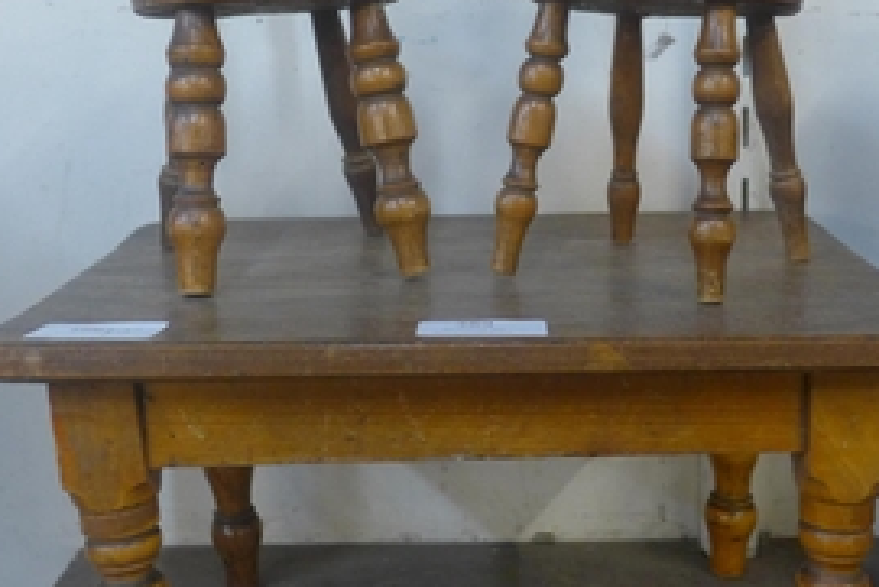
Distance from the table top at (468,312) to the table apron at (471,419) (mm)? 40 millimetres
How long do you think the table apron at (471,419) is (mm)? 234 millimetres
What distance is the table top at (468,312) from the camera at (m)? 0.551 metres
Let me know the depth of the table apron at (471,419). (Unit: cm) 53.6 centimetres
